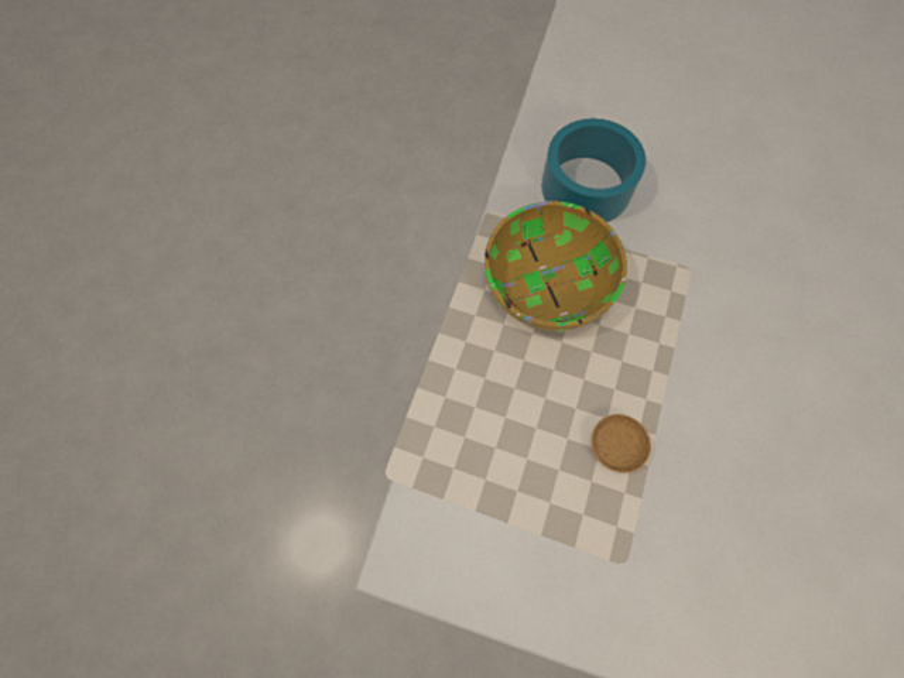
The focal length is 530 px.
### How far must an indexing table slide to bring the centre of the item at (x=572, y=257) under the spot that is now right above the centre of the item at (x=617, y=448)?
16.9 cm

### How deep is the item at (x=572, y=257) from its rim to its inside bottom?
3.7 cm

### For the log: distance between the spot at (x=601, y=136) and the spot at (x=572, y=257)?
13.1 cm

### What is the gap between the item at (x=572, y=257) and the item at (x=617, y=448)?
8.1 cm

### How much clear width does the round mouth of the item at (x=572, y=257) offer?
12.2 cm

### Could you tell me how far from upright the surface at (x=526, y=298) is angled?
90°

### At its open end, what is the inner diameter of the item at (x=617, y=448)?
4.8 cm

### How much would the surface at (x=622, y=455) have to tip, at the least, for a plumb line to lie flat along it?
90°

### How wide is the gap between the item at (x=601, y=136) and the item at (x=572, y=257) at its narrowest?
0.8 cm

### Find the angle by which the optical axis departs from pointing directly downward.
21°

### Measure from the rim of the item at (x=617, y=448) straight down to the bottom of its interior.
1.0 cm

